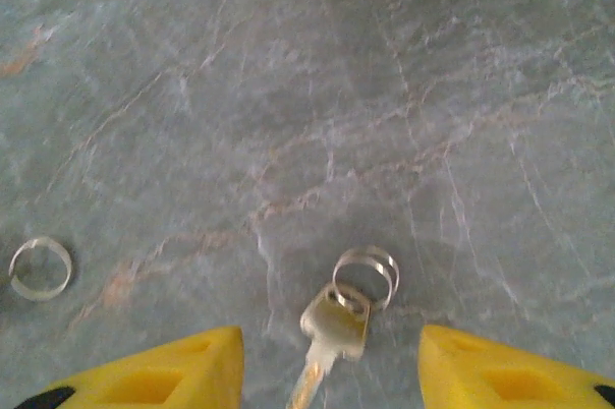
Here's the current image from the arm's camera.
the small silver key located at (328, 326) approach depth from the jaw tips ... 3.6 cm
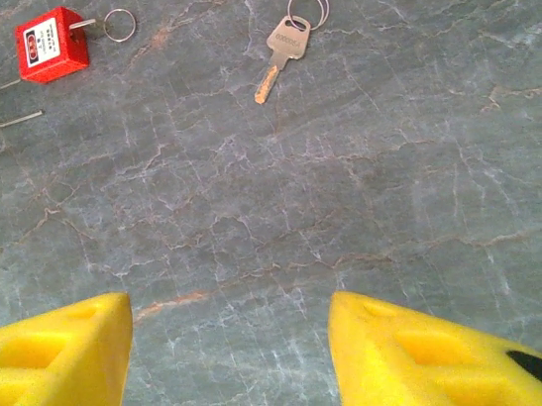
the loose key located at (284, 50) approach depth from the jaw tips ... 15.9 cm
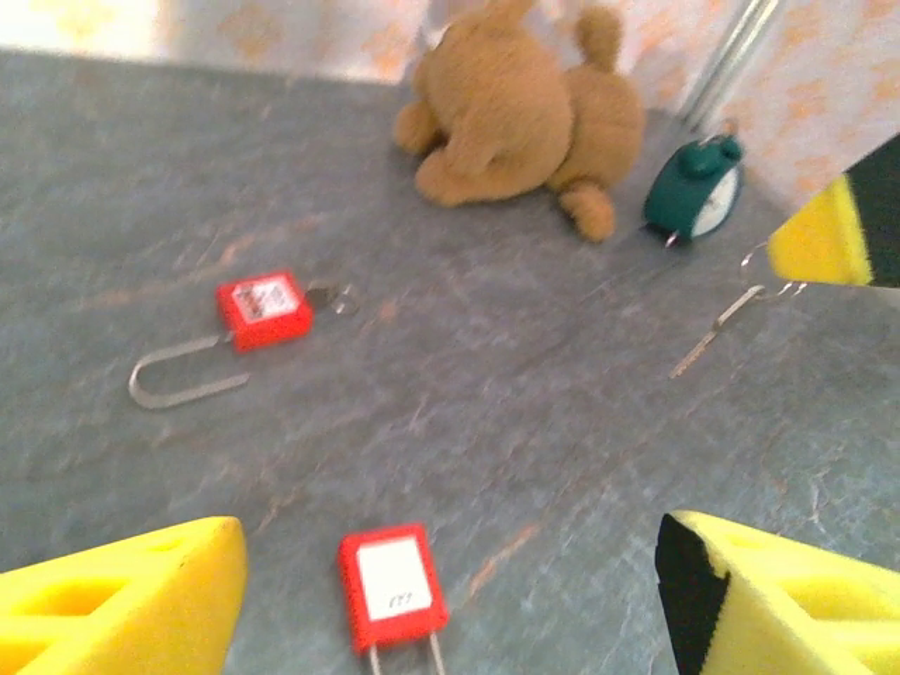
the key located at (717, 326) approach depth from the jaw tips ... 35.1 cm
